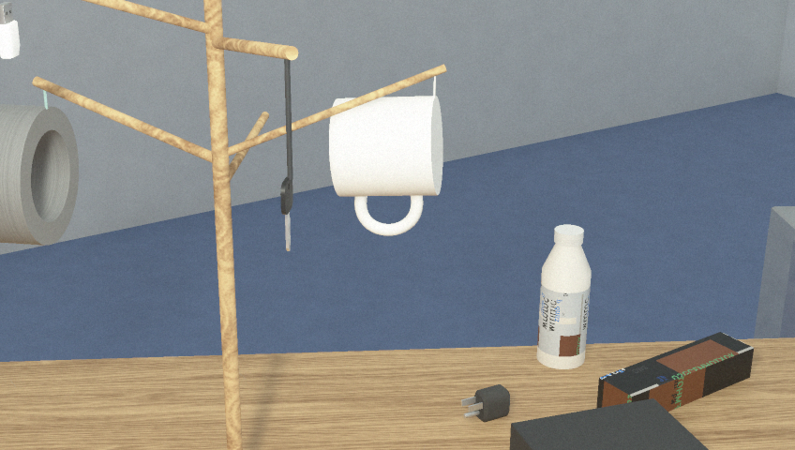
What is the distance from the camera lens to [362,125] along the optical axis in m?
0.88

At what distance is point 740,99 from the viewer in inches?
183.46

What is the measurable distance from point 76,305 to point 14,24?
2.19m

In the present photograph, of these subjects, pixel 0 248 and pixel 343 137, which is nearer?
pixel 343 137

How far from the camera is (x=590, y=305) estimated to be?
2.84 metres

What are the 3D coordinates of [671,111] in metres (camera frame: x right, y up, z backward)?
(1.058, 0.439, -4.449)

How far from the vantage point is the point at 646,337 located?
2683mm

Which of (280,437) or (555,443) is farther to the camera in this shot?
(280,437)

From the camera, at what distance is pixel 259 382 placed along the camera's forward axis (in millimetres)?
1191

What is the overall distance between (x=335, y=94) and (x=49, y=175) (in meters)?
2.59

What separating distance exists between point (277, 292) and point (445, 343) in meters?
0.49

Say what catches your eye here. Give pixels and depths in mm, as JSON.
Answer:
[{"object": "box", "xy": [680, 373], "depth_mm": 1142}]

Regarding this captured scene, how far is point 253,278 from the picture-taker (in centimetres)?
297.2

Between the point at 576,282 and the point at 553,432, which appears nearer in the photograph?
the point at 553,432

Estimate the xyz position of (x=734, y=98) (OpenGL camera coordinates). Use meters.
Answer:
(1.356, 0.507, -4.638)

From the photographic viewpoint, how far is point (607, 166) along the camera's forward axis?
385.6 cm

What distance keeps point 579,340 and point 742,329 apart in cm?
163.5

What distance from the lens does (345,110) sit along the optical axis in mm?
879
